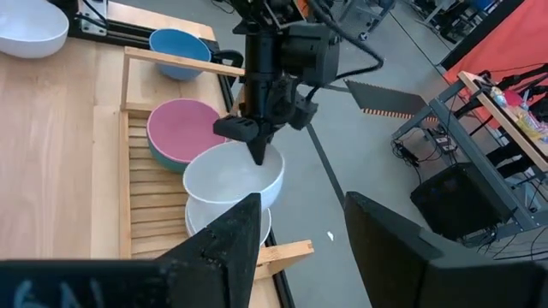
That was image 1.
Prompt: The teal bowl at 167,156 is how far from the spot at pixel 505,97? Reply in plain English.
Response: distance from the spot at pixel 505,97 to the teal bowl at 167,156 is roughly 264.8 centimetres

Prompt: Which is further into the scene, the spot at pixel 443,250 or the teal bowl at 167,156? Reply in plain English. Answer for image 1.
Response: Out of the spot at pixel 443,250 and the teal bowl at 167,156, the one further from the camera is the teal bowl at 167,156.

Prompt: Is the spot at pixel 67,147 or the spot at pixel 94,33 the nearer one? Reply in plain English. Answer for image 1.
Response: In the depth comparison of the spot at pixel 67,147 and the spot at pixel 94,33, the closer one is the spot at pixel 67,147.

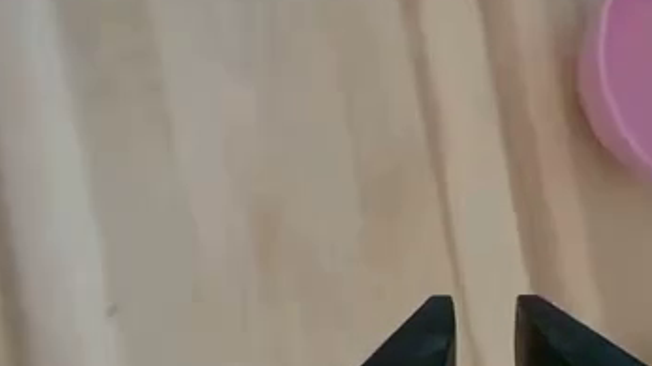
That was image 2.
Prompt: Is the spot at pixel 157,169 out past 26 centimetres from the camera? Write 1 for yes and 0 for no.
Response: 1

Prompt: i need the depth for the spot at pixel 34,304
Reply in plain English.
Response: By my estimate, the spot at pixel 34,304 is 33.6 centimetres from the camera.

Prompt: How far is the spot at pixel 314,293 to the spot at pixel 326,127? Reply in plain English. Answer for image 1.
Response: The distance separating the spot at pixel 314,293 and the spot at pixel 326,127 is roughly 133.2 centimetres.

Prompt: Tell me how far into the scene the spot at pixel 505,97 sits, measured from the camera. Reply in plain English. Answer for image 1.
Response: The distance between the lens and the spot at pixel 505,97 is 215.0 centimetres.

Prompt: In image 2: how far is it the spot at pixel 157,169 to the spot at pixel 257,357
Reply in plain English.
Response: The spot at pixel 157,169 and the spot at pixel 257,357 are 11.6 centimetres apart.

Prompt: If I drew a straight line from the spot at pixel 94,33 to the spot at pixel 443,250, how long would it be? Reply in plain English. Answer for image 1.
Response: Measured point to point, the spot at pixel 94,33 and the spot at pixel 443,250 are 82.3 centimetres apart.

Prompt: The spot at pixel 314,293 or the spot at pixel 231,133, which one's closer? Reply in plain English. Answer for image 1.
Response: From the camera's viewpoint, the closer of the spot at pixel 231,133 and the spot at pixel 314,293 is the spot at pixel 231,133.

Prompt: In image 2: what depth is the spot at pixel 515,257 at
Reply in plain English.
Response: The depth of the spot at pixel 515,257 is 36.8 centimetres.

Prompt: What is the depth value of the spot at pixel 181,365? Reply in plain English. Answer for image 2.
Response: The distance between the lens and the spot at pixel 181,365 is 34.0 centimetres.

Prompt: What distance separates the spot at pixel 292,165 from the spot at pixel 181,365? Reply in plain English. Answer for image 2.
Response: From the spot at pixel 292,165 to the spot at pixel 181,365 it is 12.4 centimetres.

